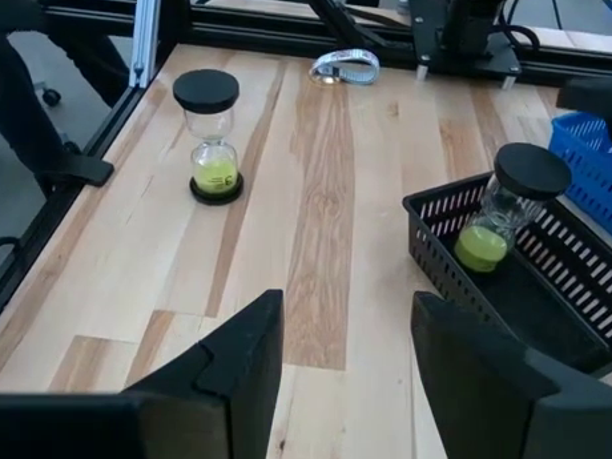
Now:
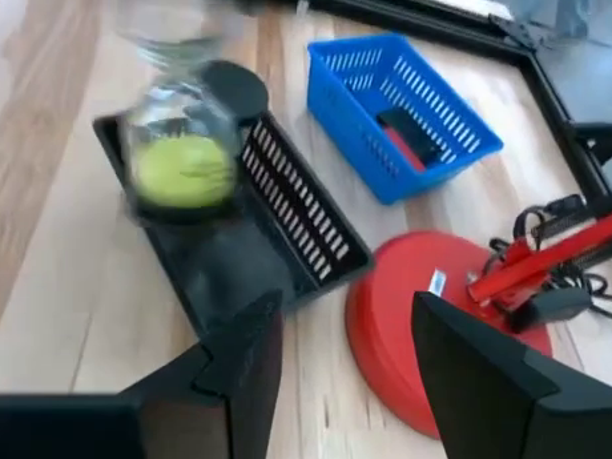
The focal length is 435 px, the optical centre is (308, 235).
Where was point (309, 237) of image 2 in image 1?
[591, 296]
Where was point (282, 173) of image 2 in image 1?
[555, 236]
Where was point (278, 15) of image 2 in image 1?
[486, 90]
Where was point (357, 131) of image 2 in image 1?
[610, 192]
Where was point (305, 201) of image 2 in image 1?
[586, 262]
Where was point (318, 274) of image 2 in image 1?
[604, 332]
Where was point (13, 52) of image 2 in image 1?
[297, 148]
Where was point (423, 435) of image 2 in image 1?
out of view
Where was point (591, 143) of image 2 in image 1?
out of view
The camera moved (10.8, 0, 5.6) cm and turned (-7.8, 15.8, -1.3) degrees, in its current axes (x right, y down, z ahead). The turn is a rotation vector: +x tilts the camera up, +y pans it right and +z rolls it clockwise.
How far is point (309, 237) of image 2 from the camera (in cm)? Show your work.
In image 1: (591, 296)
Lens distortion: small
With the camera's turn undone = (591, 296) rotated by (7.8, -15.8, 1.3) degrees = (441, 237)
Parallax in x = 441 - 309 = 132 px
Pixels from centre = 441 - 308 = 133 px
Depth = (focal length * move right - pixels from centre * move ahead) / parallax = (435 * 10.8 - 133 * 5.6) / 132 = (4698 - 744.8) / 132 = 3953.2 / 132 = 29.9 cm
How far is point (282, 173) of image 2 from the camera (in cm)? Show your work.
In image 1: (555, 236)
Lens distortion: small
With the camera's turn undone = (555, 236) rotated by (7.8, -15.8, 1.3) degrees = (416, 183)
Parallax in x = 416 - 282 = 134 px
Pixels from centre = 416 - 308 = 108 px
Depth = (focal length * move right - pixels from centre * move ahead) / parallax = (435 * 10.8 - 108 * 5.6) / 134 = (4698 - 604.8) / 134 = 4093.2 / 134 = 30.5 cm
